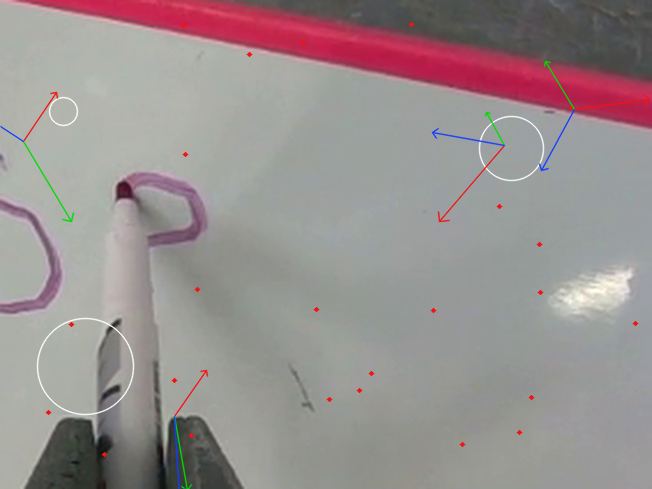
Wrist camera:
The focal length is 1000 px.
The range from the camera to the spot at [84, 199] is 7.4 in.
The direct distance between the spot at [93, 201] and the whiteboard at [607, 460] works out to 4.1 in.
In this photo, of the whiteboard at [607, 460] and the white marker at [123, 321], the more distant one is the whiteboard.
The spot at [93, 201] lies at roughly 7.4 in from the camera.
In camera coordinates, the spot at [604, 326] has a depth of 6.8 in.
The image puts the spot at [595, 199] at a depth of 6.5 in.
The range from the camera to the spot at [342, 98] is 6.6 in.
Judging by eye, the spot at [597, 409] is 7.0 in from the camera.
